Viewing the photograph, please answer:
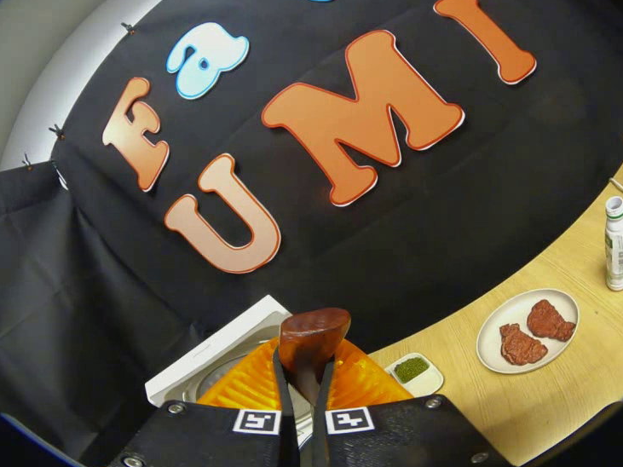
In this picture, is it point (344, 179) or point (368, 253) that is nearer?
point (344, 179)

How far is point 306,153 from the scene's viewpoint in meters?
0.524

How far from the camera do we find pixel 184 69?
0.482 metres

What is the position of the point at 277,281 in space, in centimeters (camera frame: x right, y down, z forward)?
(-8.4, 13.7, 67.0)

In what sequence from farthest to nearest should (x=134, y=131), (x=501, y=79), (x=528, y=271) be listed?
(x=134, y=131) → (x=528, y=271) → (x=501, y=79)

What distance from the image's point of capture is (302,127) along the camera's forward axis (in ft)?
1.643

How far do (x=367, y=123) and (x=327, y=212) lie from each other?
0.731 ft

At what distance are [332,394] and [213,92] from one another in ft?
2.059

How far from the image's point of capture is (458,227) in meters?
0.528

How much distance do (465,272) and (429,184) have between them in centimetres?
26.0

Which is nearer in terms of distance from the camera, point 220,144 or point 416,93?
point 416,93

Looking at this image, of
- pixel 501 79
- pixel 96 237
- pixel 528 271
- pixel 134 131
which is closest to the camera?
pixel 501 79

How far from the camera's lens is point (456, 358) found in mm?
451

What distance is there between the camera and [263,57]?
1.472 feet

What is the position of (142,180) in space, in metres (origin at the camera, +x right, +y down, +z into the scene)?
(-0.457, -0.156, 0.625)

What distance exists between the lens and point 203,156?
0.566 metres

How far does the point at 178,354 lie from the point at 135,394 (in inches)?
8.40

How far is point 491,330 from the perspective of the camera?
42.4 centimetres

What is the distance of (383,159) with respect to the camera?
0.500 meters

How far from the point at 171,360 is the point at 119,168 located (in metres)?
0.649

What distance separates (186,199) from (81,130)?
1.738 feet

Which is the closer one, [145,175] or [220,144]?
[220,144]

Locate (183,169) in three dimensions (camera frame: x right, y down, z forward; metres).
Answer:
(-0.307, -0.171, 0.589)
